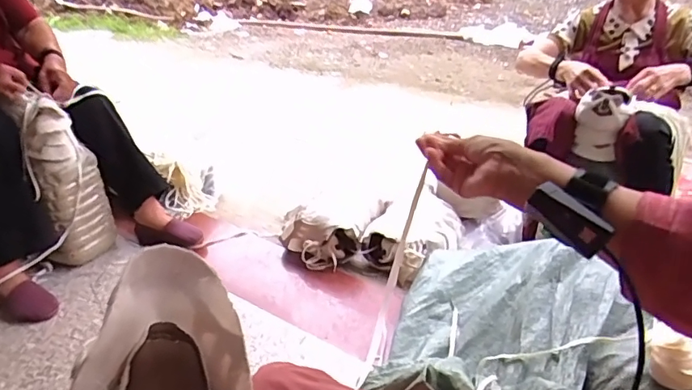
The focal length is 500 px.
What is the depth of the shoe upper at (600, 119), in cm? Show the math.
Edge pixels: (605, 86), (605, 162)
Real size ≈ 20.5 cm
Size in pixels = 162 - 86 = 76 px
Depth = focal length × real size / size in pixels = 500 × 20.5 / 76 = 134.9 cm
